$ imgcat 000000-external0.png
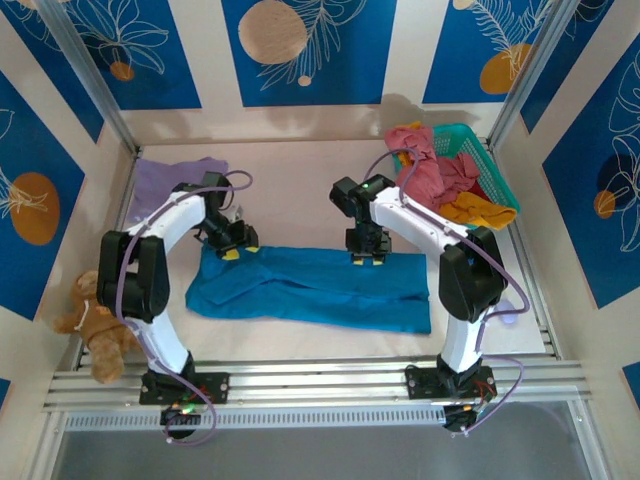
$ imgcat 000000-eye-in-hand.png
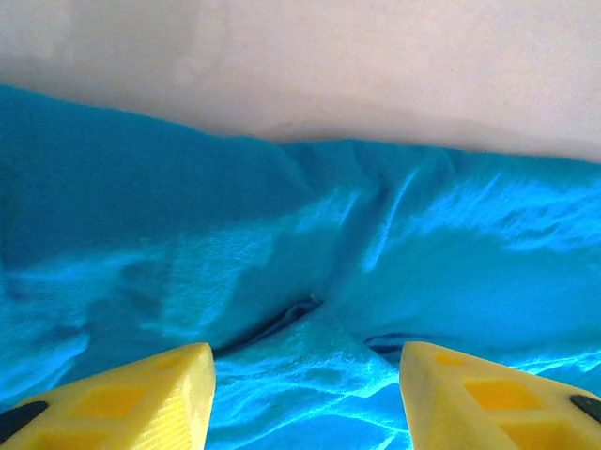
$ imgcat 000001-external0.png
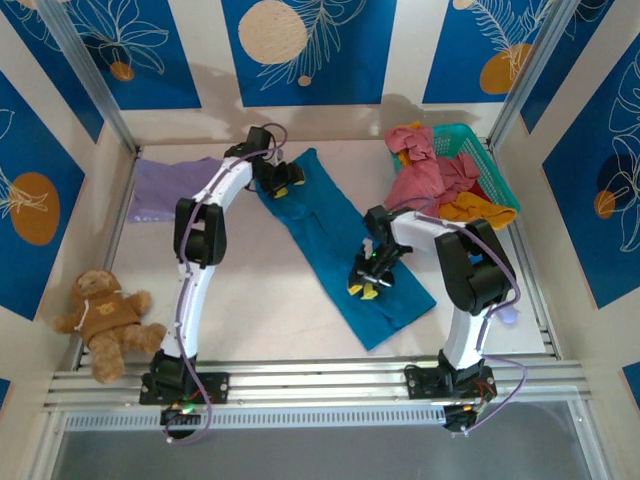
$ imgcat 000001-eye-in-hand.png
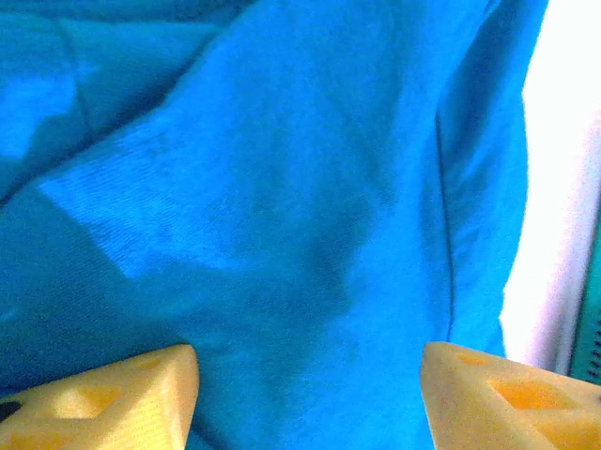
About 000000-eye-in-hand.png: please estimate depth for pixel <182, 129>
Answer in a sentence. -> It's about 0.09 m away.
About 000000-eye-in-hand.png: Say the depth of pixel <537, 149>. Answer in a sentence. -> It's about 0.17 m away.
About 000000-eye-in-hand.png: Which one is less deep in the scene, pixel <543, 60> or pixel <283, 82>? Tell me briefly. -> Closer: pixel <283, 82>
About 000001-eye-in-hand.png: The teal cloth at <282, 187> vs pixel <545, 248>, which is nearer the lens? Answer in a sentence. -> The teal cloth at <282, 187> is the nearer one.
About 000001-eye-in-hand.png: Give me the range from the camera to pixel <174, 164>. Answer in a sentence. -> It's about 0.08 m away.
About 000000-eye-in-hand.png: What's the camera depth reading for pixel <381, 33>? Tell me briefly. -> 0.12 m.
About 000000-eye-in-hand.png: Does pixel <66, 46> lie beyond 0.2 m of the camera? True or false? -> false
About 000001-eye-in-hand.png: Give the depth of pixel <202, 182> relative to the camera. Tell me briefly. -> Somewhere near 0.08 m.
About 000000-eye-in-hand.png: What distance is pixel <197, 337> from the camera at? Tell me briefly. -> Estimated at 0.12 m.
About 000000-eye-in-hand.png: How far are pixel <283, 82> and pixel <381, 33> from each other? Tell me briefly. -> Approximately 0.04 m.
